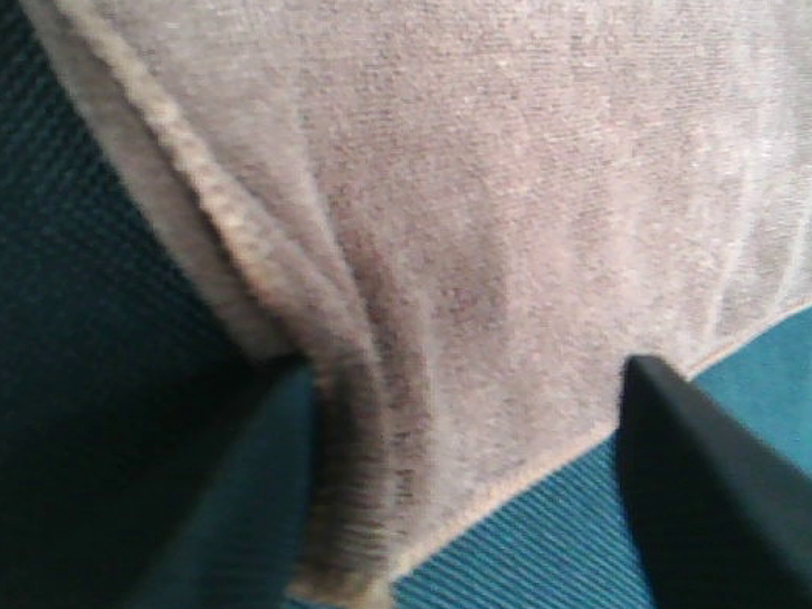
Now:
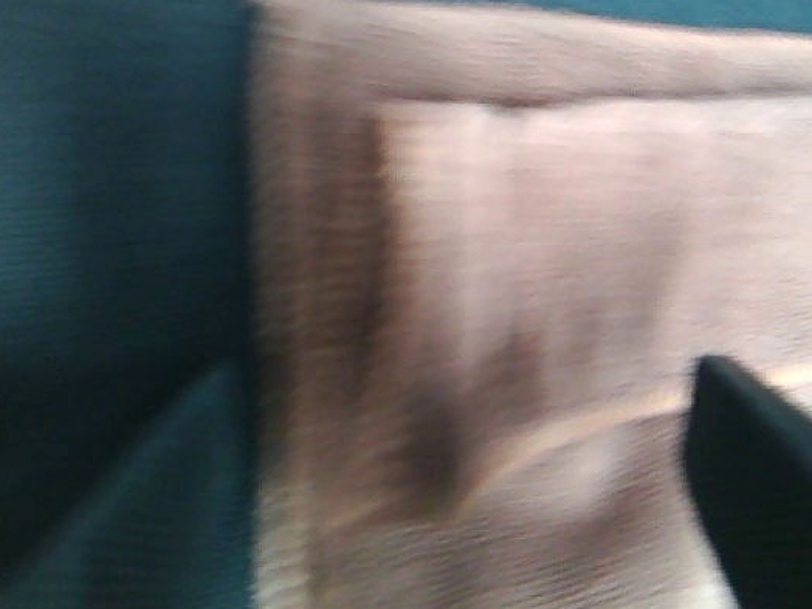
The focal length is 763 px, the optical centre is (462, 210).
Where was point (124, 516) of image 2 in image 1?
on the gripper
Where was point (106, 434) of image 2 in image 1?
on the gripper
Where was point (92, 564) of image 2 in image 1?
on the gripper
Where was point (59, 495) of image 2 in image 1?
on the gripper
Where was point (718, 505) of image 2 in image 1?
on the gripper
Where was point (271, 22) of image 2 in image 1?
out of view
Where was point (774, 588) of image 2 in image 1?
on the gripper
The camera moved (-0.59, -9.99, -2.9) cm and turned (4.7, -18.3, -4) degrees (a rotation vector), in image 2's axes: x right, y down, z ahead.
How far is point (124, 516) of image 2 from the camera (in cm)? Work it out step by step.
Same point in image 1: it moves with the camera, so can't triangulate
Depth ~ 8.1 cm
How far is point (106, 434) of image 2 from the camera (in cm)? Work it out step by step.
Same point in image 1: it moves with the camera, so can't triangulate
Depth ~ 9.2 cm
